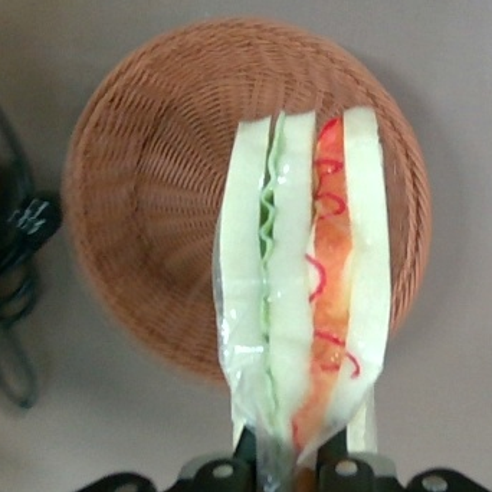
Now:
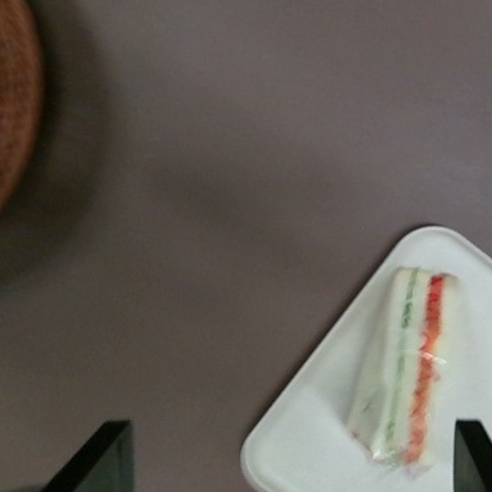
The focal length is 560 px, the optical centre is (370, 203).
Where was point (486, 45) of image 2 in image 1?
out of view
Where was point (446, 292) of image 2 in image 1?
out of view
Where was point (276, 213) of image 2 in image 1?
out of view
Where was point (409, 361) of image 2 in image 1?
out of view
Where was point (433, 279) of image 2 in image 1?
out of view
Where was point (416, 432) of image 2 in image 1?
out of view
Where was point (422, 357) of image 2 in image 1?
out of view
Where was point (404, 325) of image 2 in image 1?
out of view
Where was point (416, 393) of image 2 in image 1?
out of view
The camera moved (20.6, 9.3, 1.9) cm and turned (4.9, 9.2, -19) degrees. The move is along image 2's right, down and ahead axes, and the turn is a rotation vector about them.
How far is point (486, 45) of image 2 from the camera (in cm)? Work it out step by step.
Same point in image 1: out of view, so can't triangulate
Estimated depth ~ 42.9 cm
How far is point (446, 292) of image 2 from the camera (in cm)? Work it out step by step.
Same point in image 1: out of view, so can't triangulate
Estimated depth ~ 44.0 cm
